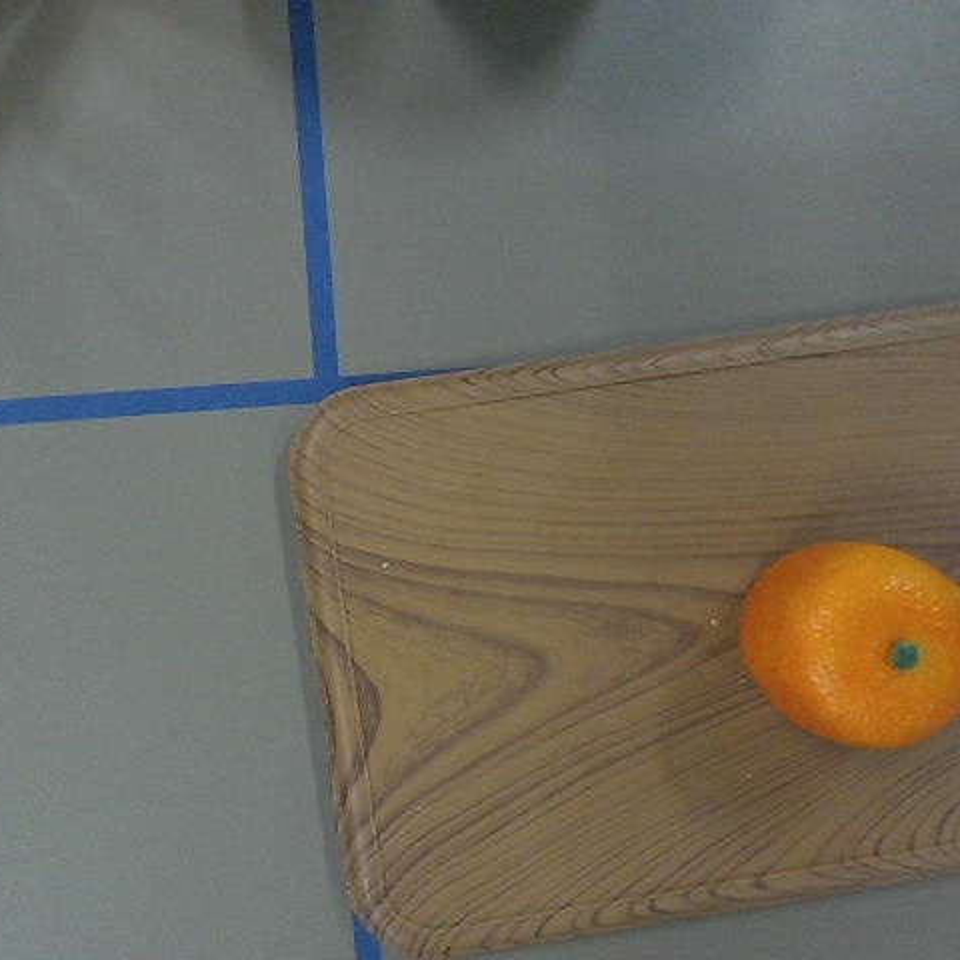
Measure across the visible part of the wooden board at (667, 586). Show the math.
Physical size ≈ 21.4 cm
Opposite edges: (634, 350), (713, 911)
Apparent size = √((713 − 634)² + (911 − 350)²) = 567 px
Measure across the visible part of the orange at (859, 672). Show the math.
Physical size ≈ 6.9 cm
Opposite edges: (859, 543), (859, 745)
Apparent size = 745 − 543 = 202 px
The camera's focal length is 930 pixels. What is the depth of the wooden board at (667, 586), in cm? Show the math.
Depth = focal length × physical size ÷ apparent size = 930 × 21.4 ÷ 567 = 35.1 cm
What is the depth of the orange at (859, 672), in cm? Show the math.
Depth = focal length × physical size ÷ apparent size = 930 × 6.9 ÷ 202 = 31.8 cm
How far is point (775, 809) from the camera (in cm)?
35.3
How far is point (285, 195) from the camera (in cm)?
37.5
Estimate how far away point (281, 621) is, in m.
0.363
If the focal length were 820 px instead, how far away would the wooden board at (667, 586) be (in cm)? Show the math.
Depth = focal length × physical size ÷ apparent size = 820 × 21.4 ÷ 567 = 30.9 cm
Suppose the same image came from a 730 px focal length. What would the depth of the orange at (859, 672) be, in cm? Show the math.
Depth = focal length × physical size ÷ apparent size = 730 × 6.9 ÷ 202 = 24.9 cm
